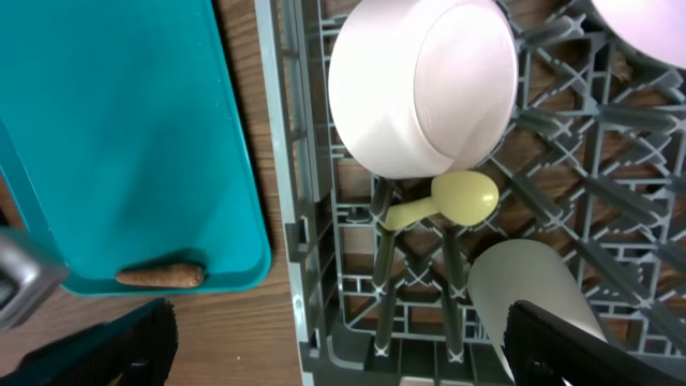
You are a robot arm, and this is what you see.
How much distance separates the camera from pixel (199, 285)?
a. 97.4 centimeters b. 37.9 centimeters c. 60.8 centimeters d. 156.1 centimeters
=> b
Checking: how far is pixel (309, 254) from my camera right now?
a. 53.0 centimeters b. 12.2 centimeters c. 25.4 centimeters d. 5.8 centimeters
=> c
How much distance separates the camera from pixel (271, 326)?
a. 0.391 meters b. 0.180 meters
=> a
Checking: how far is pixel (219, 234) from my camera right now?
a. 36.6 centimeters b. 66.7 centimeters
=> a
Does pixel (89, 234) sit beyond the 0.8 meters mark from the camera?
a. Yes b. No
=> b
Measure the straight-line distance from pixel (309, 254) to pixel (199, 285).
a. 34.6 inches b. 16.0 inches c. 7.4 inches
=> c
